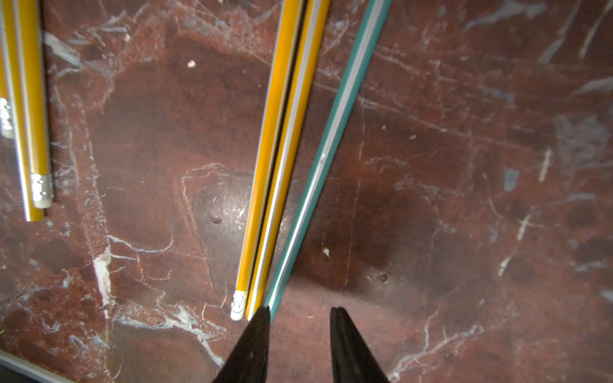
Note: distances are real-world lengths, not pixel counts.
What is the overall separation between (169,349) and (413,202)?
172mm

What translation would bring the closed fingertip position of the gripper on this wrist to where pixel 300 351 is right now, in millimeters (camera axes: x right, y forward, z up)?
(0, 29, -35)

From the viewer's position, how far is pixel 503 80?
0.246ft

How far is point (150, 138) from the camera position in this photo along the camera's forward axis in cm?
10.4

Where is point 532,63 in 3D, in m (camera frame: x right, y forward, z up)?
(0.078, 0.072, 0.040)

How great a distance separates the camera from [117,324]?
0.15 metres

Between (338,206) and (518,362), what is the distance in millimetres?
113

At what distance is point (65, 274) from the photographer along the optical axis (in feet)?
0.46

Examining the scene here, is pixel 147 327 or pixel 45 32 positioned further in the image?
pixel 147 327

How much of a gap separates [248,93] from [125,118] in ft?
0.21

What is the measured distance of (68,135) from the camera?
0.11 metres

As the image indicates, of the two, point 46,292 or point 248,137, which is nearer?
point 248,137

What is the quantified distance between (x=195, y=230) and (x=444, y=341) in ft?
0.45

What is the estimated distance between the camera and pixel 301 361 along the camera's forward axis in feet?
0.42

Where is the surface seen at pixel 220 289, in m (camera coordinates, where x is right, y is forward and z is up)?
(-0.045, 0.122, -0.051)

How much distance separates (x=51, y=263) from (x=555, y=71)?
26.9 centimetres

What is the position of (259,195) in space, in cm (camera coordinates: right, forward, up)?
(-1.8, 9.9, -0.1)

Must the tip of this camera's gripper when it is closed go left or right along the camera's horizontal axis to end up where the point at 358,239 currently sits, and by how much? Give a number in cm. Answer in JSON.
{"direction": "right", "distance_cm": 2.7}

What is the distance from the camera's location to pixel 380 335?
0.11 metres

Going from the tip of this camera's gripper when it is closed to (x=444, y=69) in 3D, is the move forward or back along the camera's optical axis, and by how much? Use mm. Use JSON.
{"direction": "back", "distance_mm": 18}

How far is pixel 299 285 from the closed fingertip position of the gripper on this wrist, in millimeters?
18

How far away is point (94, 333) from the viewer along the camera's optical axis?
0.15m

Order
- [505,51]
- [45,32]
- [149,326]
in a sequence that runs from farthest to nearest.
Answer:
[149,326]
[45,32]
[505,51]

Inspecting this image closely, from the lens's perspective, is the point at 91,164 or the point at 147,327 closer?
the point at 91,164

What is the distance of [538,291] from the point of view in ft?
0.30

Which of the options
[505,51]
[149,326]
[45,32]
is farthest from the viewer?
[149,326]

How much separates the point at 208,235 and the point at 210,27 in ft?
0.29
